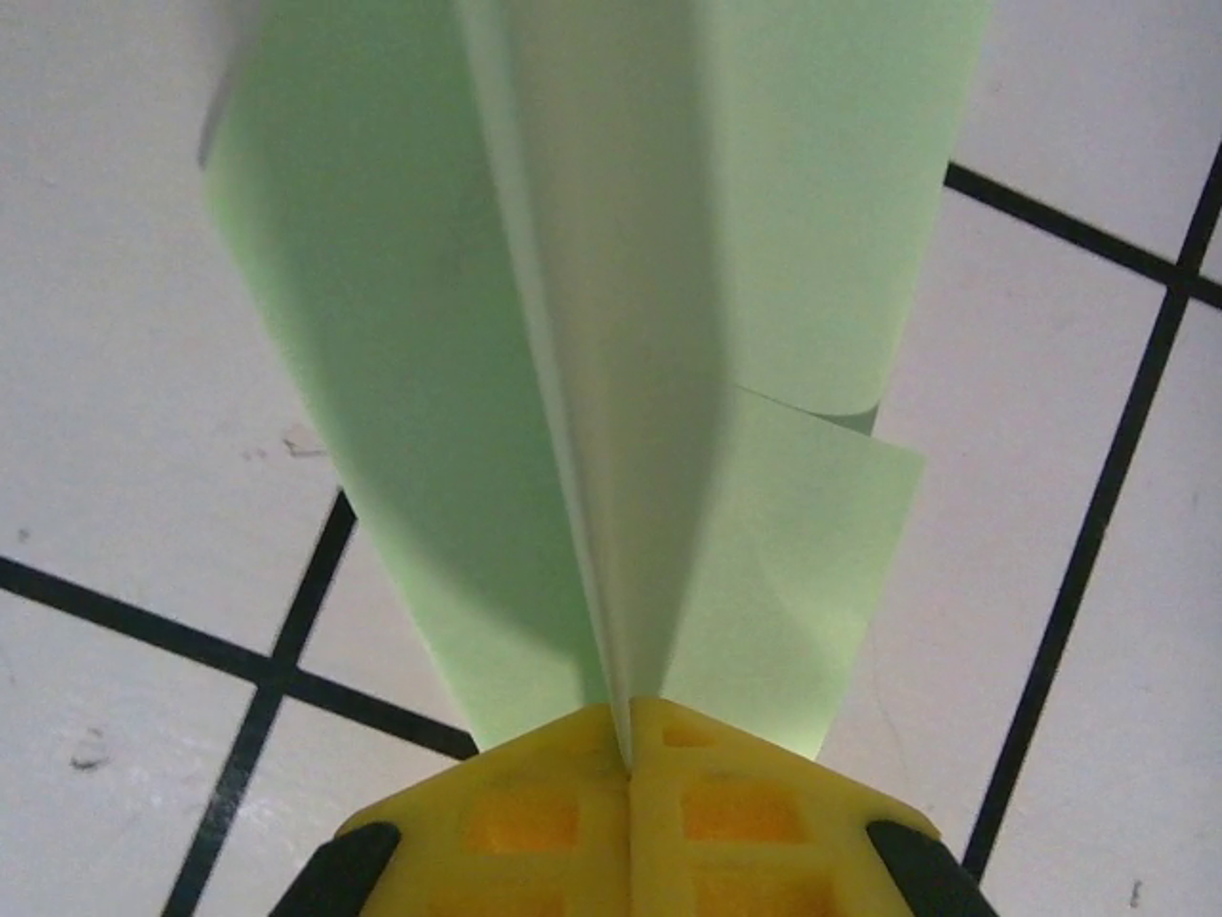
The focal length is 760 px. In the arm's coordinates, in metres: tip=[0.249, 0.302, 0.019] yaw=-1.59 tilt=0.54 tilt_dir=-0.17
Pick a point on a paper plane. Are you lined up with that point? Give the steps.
Paper plane: at (480, 383)
Spot straight below the gripper: (620, 724)
Gap right in the image ~ -0.018 m
Gap up in the image ~ 0.047 m
Image right, in the arm's axes = (cos(yaw), sin(yaw)) = (cos(-1.59), sin(-1.59)) = (-0.019, -1.000)
Image up, in the arm's axes = (-sin(yaw), cos(yaw)) = (1.000, -0.019)
Move = gap right * image right + gap up * image up = -0.018 * (-0.019, -1.000) + 0.047 * (1.000, -0.019) = (0.047, 0.017) m
Goal = tip + move = (0.249, 0.302) + (0.047, 0.017) = (0.296, 0.319) m
Distance to move = sqrt(0.047**2 + 0.017**2) = 0.050 m
Lined up (within 0.02 m)? 0.050 >= 0.02, so no
